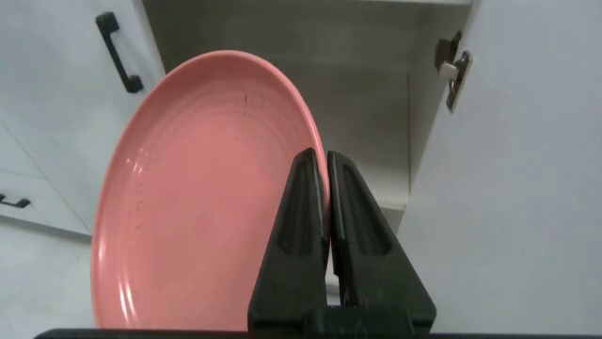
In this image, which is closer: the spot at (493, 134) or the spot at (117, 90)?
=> The spot at (493, 134)
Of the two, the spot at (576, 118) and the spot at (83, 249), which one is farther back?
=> The spot at (83, 249)
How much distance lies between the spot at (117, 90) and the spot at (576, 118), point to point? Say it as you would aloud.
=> Nineteen inches
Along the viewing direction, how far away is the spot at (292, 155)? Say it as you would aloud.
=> Five inches
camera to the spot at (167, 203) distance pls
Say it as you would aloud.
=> Seven inches
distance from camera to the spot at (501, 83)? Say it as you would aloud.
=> Eight inches
